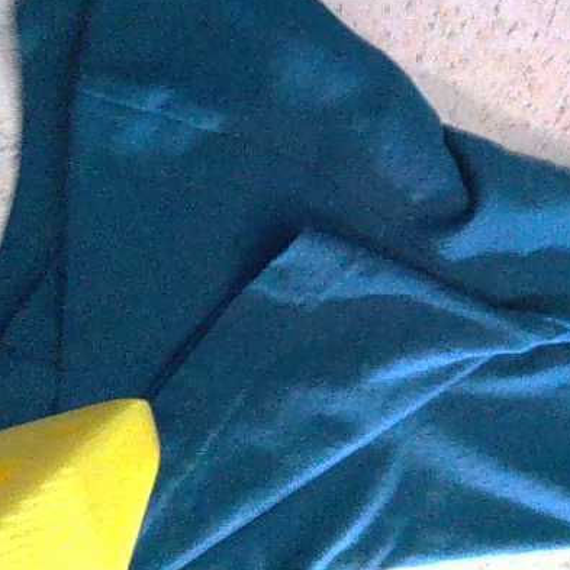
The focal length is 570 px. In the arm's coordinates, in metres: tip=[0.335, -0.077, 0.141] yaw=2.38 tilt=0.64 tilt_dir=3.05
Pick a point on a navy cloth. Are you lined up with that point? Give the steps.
Navy cloth: at (380, 319)
Spot straight below the gripper: (209, 298)
Offset right in the picture ≈ 0.057 m
Offset up in the picture ≈ -0.011 m
Picture right, in the arm's axes = (cos(yaw), sin(yaw)) = (cos(2.38), sin(2.38)) = (-0.724, 0.690)
Picture up, in the arm's axes = (-sin(yaw), cos(yaw)) = (-0.690, -0.724)
Move = offset right × picture right + offset up × picture up = 0.057 × (-0.724, 0.690) + (-0.011) × (-0.690, -0.724) = (-0.034, 0.047) m
New position = tip + move = (0.335, -0.077) + (-0.034, 0.047) = (0.301, -0.030) m
Length of the move = √((-0.034)² + 0.047²) = 0.058 m
Lined up (within 0.02 m)? 0.058 ≥ 0.02, so no
